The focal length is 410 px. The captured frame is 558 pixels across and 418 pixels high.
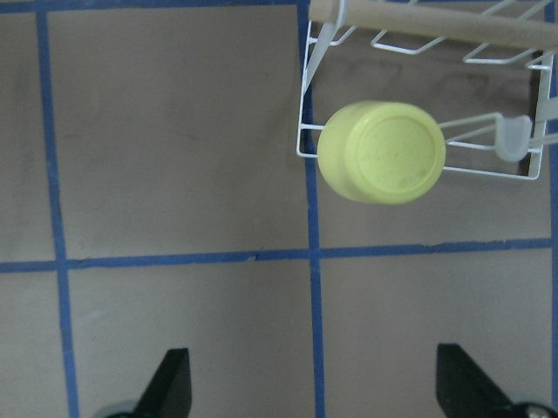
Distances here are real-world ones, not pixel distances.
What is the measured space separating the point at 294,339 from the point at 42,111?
319 mm

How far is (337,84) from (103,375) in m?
0.357

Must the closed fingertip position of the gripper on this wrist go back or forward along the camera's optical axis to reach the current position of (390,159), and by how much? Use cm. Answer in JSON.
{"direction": "forward", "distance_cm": 6.4}

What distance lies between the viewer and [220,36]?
0.373 m

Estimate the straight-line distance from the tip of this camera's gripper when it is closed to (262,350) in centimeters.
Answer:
24.9

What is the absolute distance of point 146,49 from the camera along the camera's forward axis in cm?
37.2

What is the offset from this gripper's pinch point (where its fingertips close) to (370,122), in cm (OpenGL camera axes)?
(3.7, 10.5, -6.2)

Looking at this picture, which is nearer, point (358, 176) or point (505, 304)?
point (358, 176)

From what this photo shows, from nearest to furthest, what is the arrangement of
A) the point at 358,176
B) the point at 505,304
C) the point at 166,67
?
the point at 358,176 → the point at 166,67 → the point at 505,304

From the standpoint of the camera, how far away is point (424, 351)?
0.399 m

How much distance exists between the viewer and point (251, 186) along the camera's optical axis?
15.07 inches

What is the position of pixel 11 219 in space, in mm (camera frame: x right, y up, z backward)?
(-252, -10, -378)

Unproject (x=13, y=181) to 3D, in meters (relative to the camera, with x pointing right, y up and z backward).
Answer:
(-0.249, 0.026, -0.376)

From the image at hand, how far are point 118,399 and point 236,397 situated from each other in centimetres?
11.5

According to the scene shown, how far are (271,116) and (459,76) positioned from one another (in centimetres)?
18.1

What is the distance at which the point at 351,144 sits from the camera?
0.225 m

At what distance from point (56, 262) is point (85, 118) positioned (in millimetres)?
138

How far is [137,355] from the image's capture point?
39.0 cm

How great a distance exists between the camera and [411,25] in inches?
8.12

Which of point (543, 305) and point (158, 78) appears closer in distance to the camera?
point (158, 78)

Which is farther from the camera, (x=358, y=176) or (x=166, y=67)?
(x=166, y=67)

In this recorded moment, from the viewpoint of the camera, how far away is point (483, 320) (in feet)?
1.309

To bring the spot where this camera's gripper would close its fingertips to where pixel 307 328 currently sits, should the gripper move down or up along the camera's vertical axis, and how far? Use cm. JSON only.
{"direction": "down", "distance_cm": 5.9}

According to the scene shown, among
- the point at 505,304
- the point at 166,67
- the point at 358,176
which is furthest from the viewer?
the point at 505,304

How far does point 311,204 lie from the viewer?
38.6 cm

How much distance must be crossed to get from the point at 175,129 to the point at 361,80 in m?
0.178

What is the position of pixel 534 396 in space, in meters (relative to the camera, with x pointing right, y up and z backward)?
(0.256, -0.190, -0.406)
